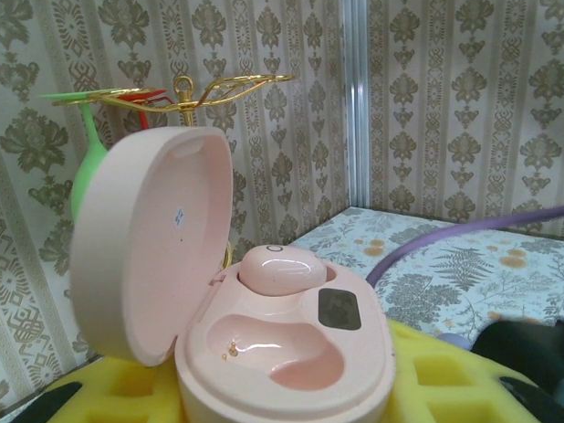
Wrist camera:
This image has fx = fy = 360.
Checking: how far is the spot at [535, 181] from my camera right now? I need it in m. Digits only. 0.718
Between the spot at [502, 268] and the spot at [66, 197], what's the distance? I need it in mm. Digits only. 676
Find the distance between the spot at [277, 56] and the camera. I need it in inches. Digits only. 27.1
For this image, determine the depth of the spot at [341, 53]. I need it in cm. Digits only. 85.3
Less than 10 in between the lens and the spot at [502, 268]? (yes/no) No
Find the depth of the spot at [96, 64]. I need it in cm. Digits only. 44.4
